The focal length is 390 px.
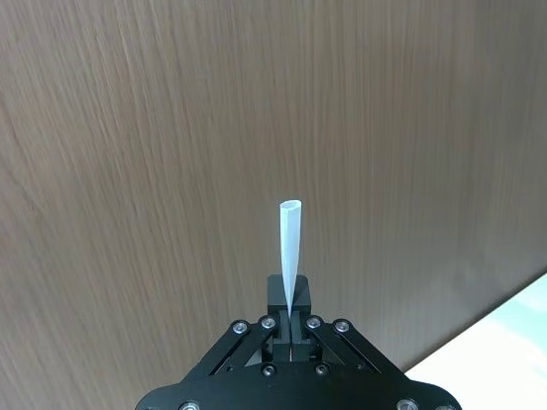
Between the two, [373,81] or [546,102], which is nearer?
[373,81]

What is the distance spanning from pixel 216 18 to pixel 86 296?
0.593 feet

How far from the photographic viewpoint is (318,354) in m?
0.160

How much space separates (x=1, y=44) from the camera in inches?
6.92

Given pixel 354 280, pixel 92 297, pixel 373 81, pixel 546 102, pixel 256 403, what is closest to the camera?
pixel 256 403

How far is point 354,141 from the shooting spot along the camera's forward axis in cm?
30.9

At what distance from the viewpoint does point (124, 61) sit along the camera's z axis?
205 millimetres

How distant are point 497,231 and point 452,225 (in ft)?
0.346

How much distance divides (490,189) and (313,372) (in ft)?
1.297

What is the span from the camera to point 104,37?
19.7 cm

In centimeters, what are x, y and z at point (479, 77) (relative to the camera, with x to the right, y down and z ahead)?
(19.8, -12.3, 37.2)

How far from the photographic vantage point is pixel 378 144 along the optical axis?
0.325m

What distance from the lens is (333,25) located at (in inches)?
10.53

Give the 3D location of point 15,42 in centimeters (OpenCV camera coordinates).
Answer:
(-12.0, -7.6, 17.8)

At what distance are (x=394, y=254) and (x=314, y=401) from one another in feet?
0.911

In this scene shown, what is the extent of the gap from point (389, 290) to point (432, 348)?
148 millimetres

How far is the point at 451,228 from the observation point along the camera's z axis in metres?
0.423

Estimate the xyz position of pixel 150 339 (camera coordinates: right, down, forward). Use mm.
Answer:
(-84, 91, 263)

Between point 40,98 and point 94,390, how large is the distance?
7.27 inches

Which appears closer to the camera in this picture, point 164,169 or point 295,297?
point 295,297

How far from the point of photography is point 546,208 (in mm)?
540

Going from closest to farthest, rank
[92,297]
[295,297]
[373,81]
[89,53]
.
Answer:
[295,297] → [89,53] → [92,297] → [373,81]
